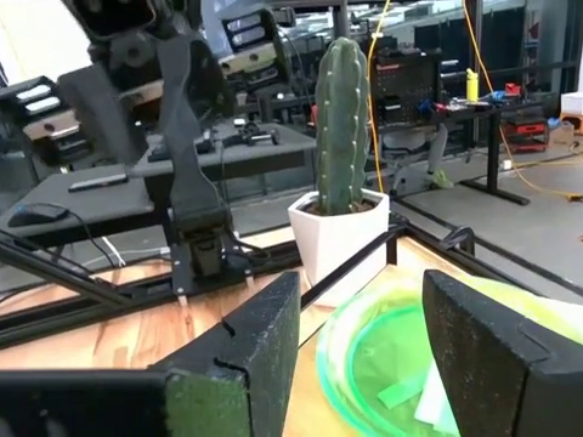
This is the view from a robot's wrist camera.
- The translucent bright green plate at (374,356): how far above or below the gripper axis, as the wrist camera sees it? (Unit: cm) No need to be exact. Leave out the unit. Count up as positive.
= -11
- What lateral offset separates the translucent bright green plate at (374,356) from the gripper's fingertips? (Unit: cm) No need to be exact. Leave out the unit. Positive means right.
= 2
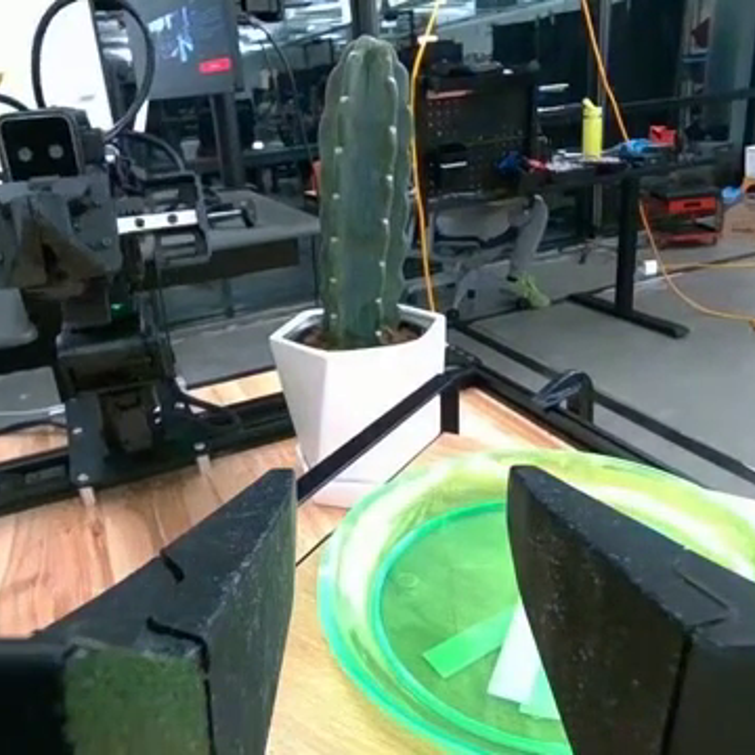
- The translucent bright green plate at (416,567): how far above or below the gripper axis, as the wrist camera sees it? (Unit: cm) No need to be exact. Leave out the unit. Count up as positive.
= -10
